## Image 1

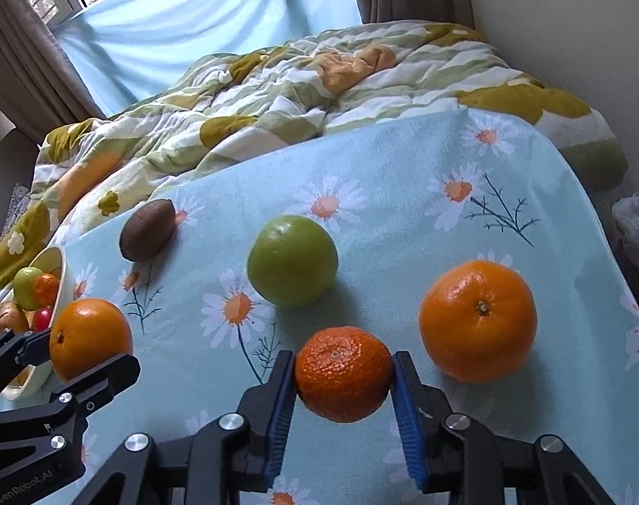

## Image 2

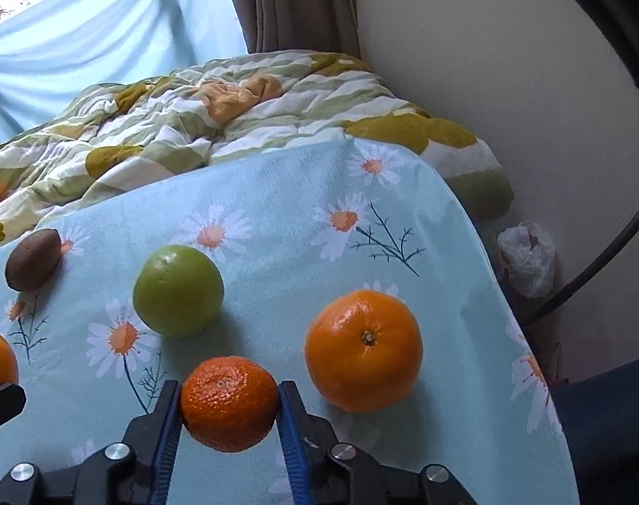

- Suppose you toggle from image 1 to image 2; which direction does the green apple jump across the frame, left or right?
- left
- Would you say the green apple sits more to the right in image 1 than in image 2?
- yes
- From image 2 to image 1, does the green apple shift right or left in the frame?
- right
